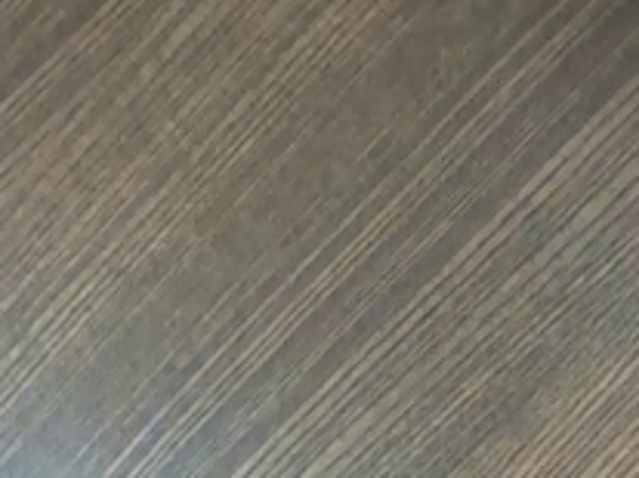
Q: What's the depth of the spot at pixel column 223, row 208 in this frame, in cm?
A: 28.1
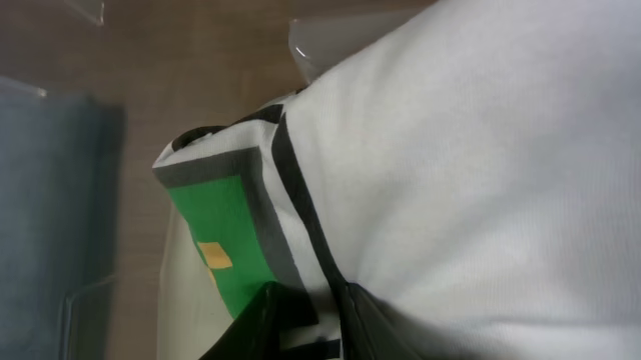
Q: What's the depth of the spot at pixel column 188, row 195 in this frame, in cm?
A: 9.2
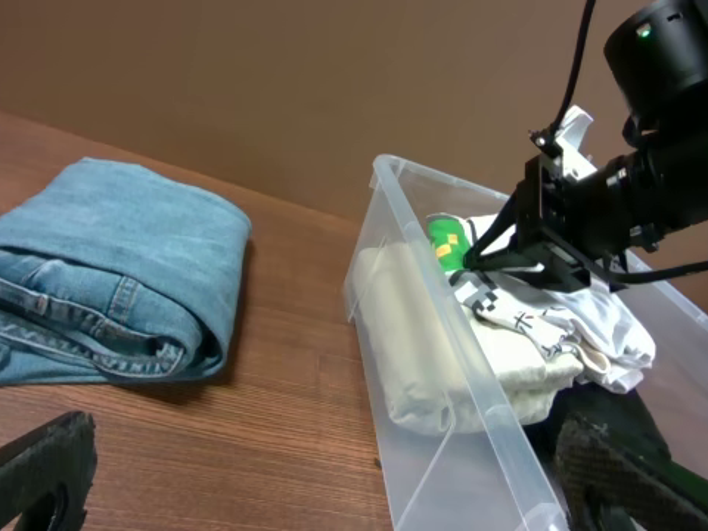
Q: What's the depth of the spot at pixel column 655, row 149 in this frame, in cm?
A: 28.1
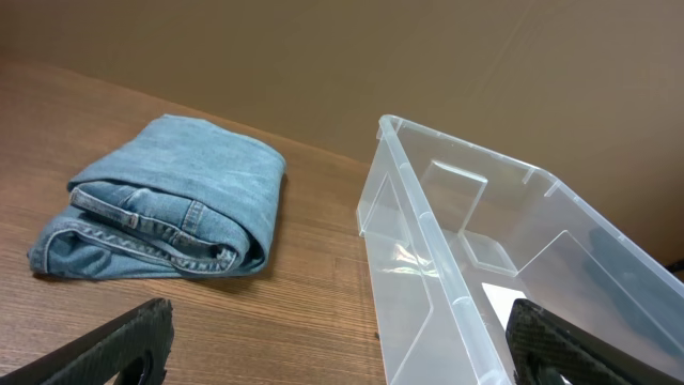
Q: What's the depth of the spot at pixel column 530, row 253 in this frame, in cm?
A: 48.7
